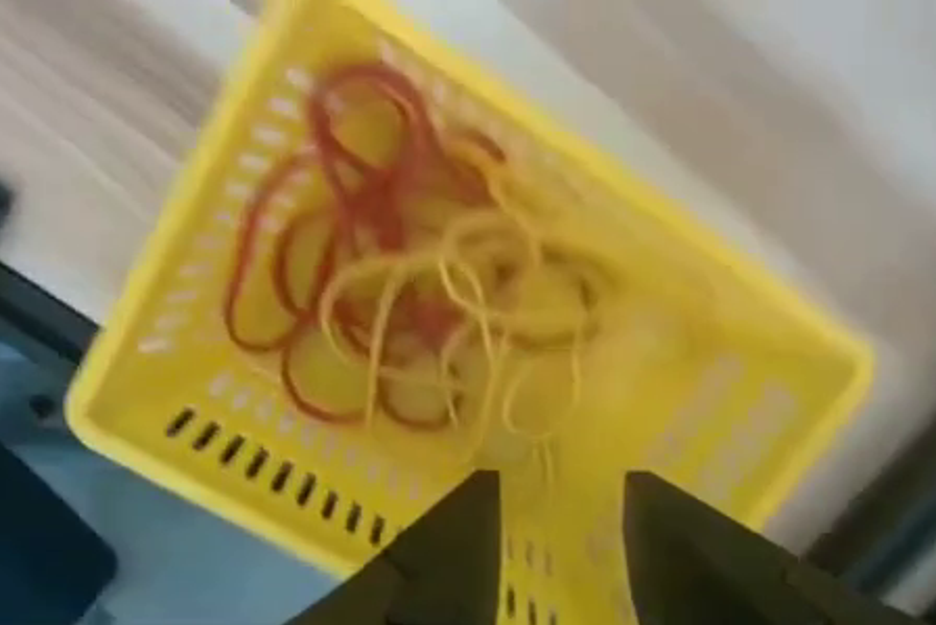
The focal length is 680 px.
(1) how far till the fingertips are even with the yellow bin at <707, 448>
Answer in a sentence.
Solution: For the fingertips to be even with the yellow bin at <707, 448>, the arm must advance 7.5 cm.
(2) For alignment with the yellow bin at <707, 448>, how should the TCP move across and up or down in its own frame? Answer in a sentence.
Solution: In the gripper's own frame, pointing the fingers straight at the yellow bin at <707, 448> calls for a shift of 4.6 cm to the right and 2.9 cm down.
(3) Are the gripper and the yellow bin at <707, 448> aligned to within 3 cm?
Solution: Nope.
